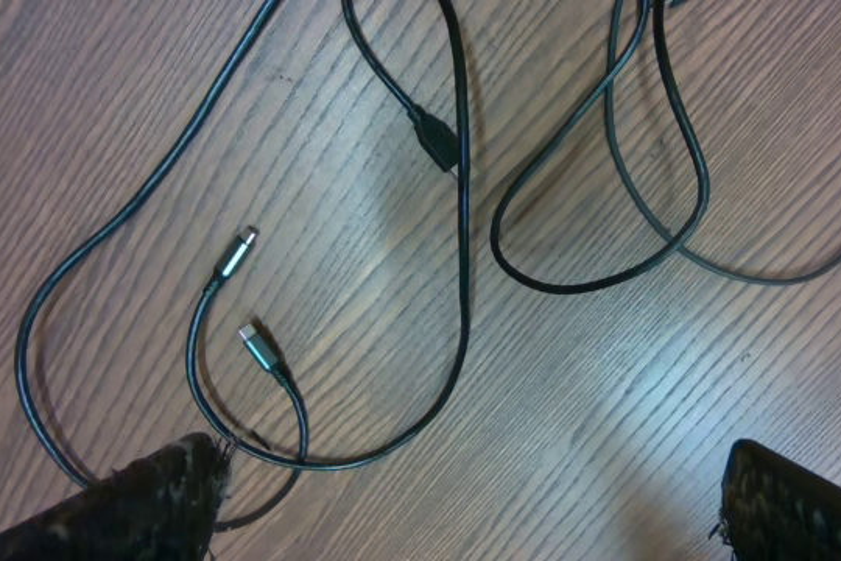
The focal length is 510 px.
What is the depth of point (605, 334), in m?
0.305
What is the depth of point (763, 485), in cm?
8.3
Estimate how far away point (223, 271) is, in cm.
27.4
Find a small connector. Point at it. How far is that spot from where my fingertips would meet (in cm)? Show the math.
Where the fingertips would meet: pixel (480, 463), depth ≈ 9.5 cm
Small connector: pixel (239, 248), depth ≈ 27.3 cm
Forward = object depth − fingertip depth = 27.3 − 9.5 = 17.8 cm
Right of the fingertips ≈ -13.1 cm
Down from the fingertips ≈ -5.1 cm
Distance = √(forward² + right² + down²) = √(17.8² + (-13.1)² + (-5.1)²) = 22.7 cm
